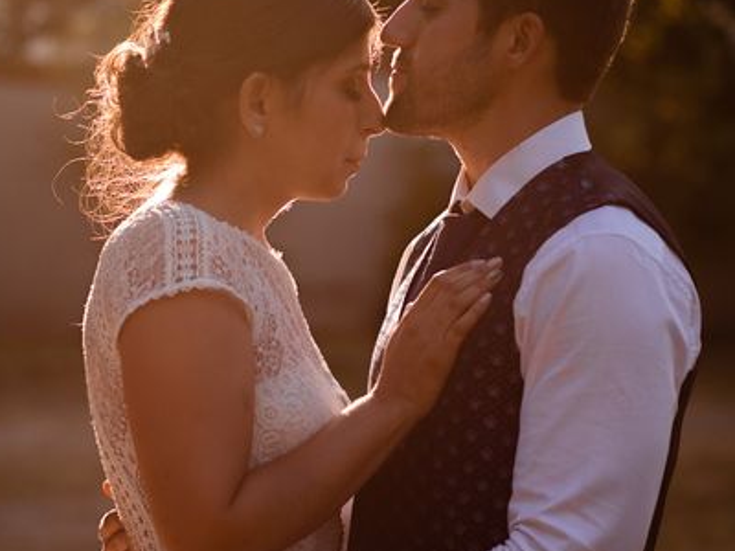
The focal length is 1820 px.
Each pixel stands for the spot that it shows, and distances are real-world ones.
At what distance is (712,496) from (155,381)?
9.12m

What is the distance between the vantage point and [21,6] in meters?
15.0

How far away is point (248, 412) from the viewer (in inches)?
95.4

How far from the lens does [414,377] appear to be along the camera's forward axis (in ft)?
8.01

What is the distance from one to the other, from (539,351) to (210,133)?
62 cm

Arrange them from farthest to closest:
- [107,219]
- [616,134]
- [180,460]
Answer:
[616,134] > [107,219] > [180,460]

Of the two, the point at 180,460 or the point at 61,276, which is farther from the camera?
the point at 61,276

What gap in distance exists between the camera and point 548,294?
2.34 metres

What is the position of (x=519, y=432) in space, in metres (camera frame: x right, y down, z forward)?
(0.20, 0.21, 2.37)

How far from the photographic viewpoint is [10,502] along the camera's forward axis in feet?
33.9

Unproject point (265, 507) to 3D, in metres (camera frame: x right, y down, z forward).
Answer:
(-0.13, 0.31, 2.40)

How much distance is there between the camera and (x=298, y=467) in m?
2.43

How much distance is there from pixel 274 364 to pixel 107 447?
0.27 meters

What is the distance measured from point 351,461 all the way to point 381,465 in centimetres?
10

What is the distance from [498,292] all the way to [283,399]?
0.35m

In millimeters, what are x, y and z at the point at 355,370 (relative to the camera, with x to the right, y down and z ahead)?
(-111, 880, 16919)

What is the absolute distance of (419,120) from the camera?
105 inches

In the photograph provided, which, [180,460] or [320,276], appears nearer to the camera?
[180,460]

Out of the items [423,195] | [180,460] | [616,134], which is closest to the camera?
[180,460]

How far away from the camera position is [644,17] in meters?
11.3

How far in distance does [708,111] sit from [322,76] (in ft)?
33.9

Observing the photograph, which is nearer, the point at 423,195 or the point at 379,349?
the point at 379,349

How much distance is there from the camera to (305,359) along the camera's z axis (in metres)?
2.66
